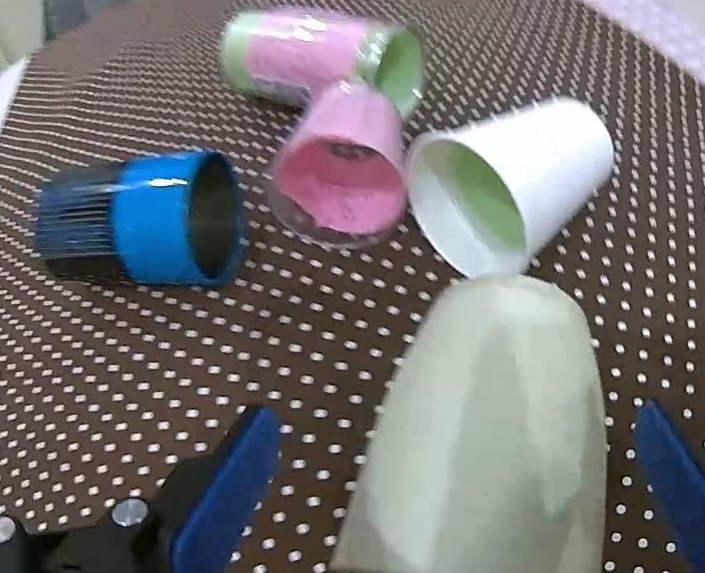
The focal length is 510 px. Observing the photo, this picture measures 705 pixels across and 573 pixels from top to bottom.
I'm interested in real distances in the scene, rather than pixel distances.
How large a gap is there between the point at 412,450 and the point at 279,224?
175 mm

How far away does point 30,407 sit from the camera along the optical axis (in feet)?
0.778

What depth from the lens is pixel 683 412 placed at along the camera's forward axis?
0.175 metres

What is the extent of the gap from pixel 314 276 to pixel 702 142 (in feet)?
0.839

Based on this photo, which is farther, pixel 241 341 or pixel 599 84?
pixel 599 84

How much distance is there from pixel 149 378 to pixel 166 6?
508 millimetres

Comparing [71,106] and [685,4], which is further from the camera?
[685,4]

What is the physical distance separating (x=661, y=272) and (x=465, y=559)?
0.183m

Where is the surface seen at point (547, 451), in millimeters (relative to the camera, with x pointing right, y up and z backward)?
(48, -42, -116)

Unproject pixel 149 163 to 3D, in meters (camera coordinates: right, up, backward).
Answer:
(-0.101, 0.058, -0.228)

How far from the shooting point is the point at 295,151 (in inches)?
8.79

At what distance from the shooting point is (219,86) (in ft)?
1.236

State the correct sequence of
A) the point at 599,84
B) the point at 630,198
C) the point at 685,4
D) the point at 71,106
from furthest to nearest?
the point at 685,4, the point at 71,106, the point at 599,84, the point at 630,198

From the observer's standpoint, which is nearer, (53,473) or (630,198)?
(53,473)

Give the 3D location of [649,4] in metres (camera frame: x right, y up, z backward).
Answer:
(0.278, 0.281, -0.378)

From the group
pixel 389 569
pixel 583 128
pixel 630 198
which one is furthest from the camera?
pixel 630 198

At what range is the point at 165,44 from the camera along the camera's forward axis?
454 mm

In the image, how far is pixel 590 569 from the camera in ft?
0.336

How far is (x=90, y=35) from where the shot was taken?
53.9 cm

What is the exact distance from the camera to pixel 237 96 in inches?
14.18

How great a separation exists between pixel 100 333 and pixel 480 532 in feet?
0.758

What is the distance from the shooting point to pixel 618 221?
0.236m

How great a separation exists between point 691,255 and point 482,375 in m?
0.165
